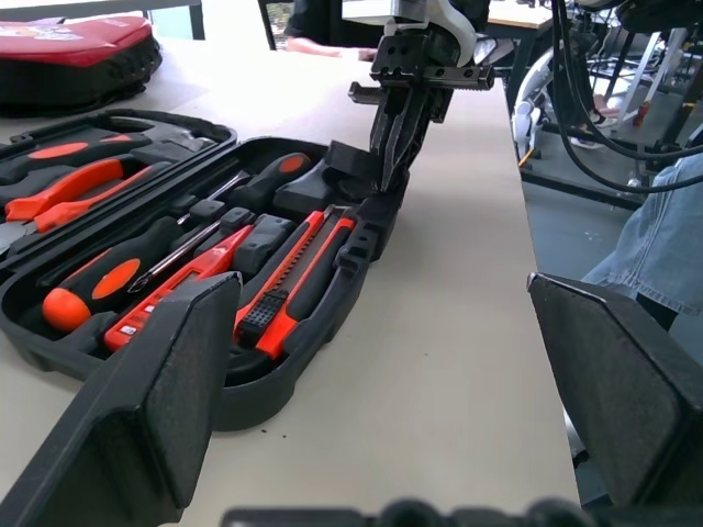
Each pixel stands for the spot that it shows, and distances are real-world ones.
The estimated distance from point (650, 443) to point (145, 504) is 3.0 inches.
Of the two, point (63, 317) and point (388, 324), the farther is point (388, 324).
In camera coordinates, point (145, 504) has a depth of 2.5 inches.
